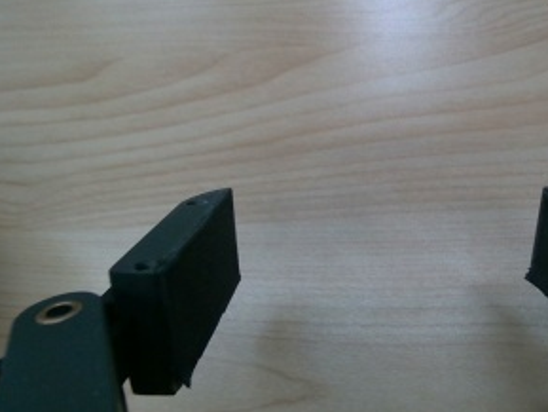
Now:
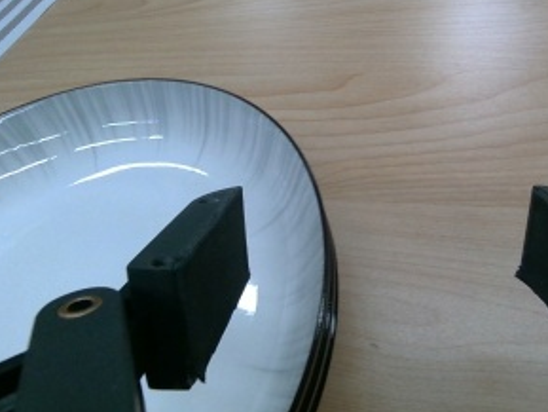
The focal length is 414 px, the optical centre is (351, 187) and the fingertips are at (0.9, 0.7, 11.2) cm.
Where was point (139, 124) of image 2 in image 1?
out of view
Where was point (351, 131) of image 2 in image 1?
[88, 135]
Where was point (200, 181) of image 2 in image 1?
out of view
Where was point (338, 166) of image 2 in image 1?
[60, 183]
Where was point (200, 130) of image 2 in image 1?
out of view
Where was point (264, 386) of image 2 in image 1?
out of view
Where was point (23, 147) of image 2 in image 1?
out of view
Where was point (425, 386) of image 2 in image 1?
out of view
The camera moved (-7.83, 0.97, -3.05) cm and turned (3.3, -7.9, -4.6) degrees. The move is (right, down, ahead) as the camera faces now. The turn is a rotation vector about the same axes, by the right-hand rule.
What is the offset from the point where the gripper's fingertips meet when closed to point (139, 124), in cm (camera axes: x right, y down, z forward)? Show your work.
Match in image 1: out of view, so can't triangulate
Depth: about 18.0 cm
Right of the camera = (x - centre x) * depth / focal length = (139 - 351) * 18.0 / 414 = -9.2 cm
Down from the camera = (y - centre y) * depth / focal length = (124 - 187) * 18.0 / 414 = -2.7 cm
From the fingertips = (right, down, depth) - fingertips = (-9.2, -2.7, 18.0) - (0.9, 0.7, 11.2) = (-10.1, -3.4, 6.8) cm
Is that point where the fingertips would close? no
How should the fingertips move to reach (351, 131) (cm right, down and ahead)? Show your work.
Match in image 1: (88, 135)
Lens distortion: small
With the camera's turn undone = (88, 135) rotated by (-3.3, 7.9, 4.6) degrees = (167, 145)
Shift in x = 167 - 351 = -184 px
Pixels from centre = 167 - 351 = -184 px
Depth = (focal length * move right - pixels from centre * move ahead) / shift = (414 * (-7.83) - (-184) * (-3.05)) / (-184) = (-3241.62 - 561.2) / (-184) = -3802.82 / (-184) = 20.7 cm
Right of the camera = (x - centre x) * depth / focal length = (351 - 351) * 20.7 / 414 = 0.0 cm
Down from the camera = (y - centre y) * depth / focal length = (131 - 187) * 20.7 / 414 = -2.8 cm
From the fingertips = (right, down, depth) - fingertips = (0.0, -2.8, 20.7) - (0.9, 0.7, 11.2) = (-0.9, -3.5, 9.5) cm
Is that point where the fingertips would close? no
